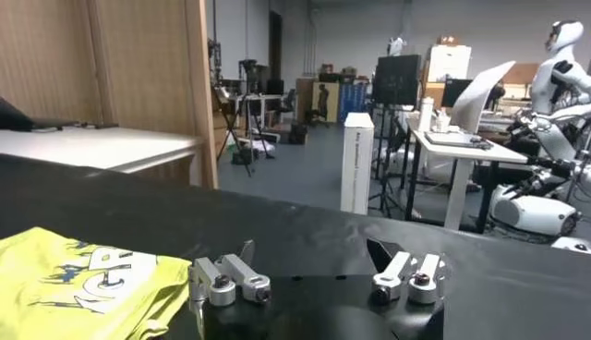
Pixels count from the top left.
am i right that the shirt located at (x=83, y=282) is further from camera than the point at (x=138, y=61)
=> Nope
